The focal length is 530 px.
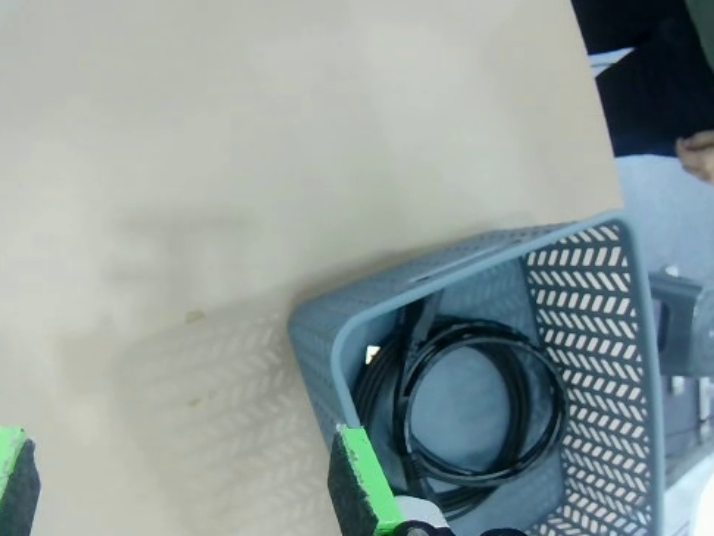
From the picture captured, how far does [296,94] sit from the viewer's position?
0.361 m

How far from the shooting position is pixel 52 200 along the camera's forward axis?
1.007 feet

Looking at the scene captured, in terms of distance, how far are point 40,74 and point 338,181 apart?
0.225m

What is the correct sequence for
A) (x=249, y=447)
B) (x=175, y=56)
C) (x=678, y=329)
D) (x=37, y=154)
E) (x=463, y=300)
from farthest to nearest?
(x=678, y=329) > (x=463, y=300) > (x=249, y=447) > (x=175, y=56) > (x=37, y=154)

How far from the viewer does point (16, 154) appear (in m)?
0.296

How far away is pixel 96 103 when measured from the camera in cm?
31.3

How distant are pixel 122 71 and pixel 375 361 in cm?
27.3

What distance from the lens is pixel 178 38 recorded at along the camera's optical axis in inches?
12.99

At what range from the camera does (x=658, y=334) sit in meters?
1.314

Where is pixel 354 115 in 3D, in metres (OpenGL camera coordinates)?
(-0.001, 0.111, -0.376)

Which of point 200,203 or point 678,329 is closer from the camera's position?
point 200,203

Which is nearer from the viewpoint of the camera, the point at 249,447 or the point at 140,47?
the point at 140,47

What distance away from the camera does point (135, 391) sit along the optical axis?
33.1 centimetres

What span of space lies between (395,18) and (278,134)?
0.136m

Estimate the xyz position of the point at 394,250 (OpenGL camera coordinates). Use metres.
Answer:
(0.028, 0.013, -0.392)

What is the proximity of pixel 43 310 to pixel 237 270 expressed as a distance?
0.136 meters

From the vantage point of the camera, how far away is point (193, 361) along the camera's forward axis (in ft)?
1.130

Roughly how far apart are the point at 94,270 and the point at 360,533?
11.01 inches

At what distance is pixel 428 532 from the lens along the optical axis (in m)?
0.094

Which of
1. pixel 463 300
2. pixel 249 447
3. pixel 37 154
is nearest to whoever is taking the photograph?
pixel 37 154

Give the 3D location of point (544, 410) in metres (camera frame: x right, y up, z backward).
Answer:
(0.170, -0.128, -0.449)

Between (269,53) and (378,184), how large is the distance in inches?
4.86

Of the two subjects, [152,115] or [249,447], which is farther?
[249,447]
